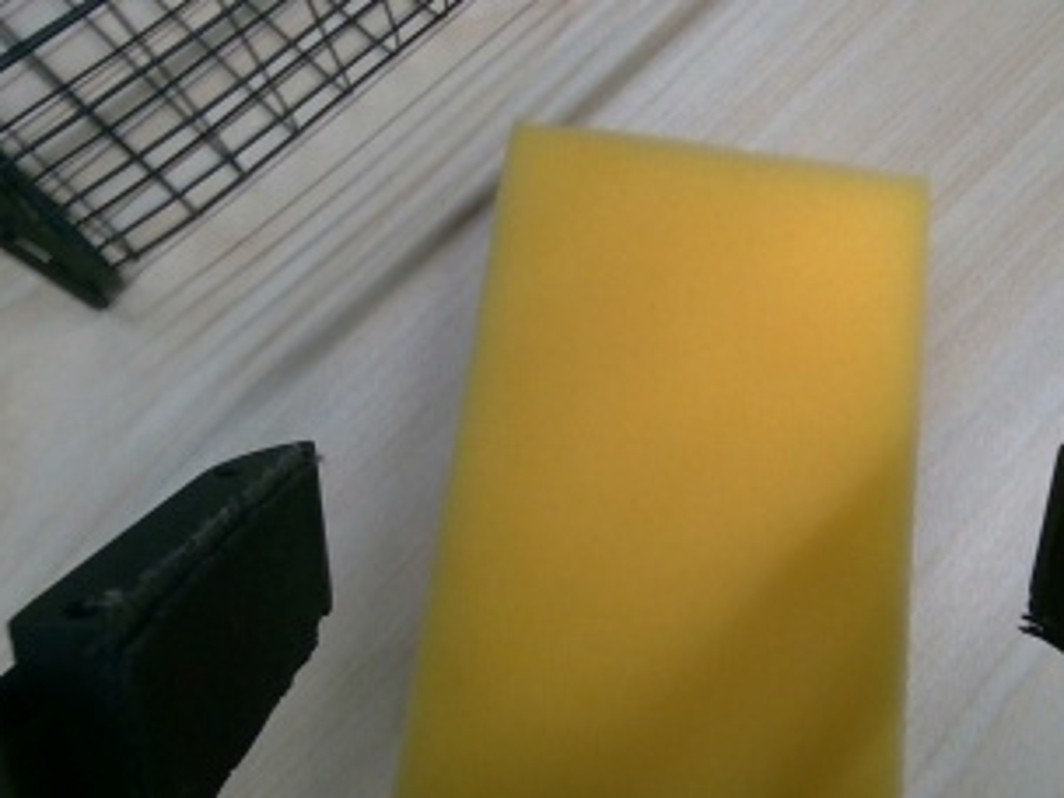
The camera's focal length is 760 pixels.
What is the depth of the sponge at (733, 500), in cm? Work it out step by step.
Real size ≈ 6.8 cm
Opposite edges: (453, 479), (907, 514)
Size in the image = √((907 − 453)² + (514 − 479)²) = 455 px
Depth = focal length × real size ÷ size in the image = 760 × 6.8 ÷ 455 = 11.4 cm
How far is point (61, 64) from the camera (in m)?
0.153
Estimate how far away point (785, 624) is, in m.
0.109
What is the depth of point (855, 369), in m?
0.117
